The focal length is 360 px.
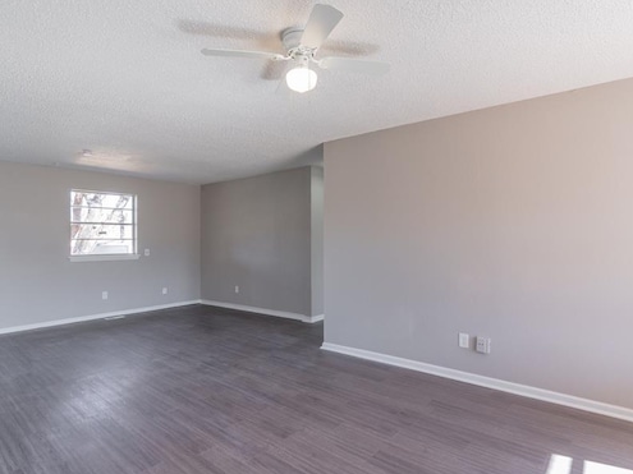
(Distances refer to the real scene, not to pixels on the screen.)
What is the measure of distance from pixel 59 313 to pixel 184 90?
185 inches

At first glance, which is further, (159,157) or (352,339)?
(159,157)

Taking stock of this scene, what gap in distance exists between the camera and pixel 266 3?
1.73 m

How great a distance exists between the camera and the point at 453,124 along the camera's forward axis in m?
3.33

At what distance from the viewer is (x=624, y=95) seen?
104 inches

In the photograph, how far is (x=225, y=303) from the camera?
6.96 meters

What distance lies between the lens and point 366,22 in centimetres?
190

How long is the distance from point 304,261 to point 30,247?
4099 mm

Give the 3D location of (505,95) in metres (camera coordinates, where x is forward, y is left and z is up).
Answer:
(2.89, -1.52, 1.14)

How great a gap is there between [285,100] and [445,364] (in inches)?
110

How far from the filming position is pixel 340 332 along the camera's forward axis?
4.10 metres

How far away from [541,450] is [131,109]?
395 cm

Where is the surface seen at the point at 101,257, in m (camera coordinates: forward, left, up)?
(5.99, 3.67, -0.35)

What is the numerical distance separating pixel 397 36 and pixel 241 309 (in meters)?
5.54

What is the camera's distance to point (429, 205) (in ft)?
11.4

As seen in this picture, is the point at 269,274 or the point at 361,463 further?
the point at 269,274

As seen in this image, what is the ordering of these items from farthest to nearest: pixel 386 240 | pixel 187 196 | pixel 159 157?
pixel 187 196 > pixel 159 157 > pixel 386 240

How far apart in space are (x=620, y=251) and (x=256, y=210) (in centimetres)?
503

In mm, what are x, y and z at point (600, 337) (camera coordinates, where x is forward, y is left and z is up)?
(2721, -2099, -746)

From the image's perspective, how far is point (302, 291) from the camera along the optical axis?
5.75 metres

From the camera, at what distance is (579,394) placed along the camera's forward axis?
2.79m

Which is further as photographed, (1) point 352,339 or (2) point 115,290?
(2) point 115,290

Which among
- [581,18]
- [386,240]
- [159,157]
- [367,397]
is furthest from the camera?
[159,157]
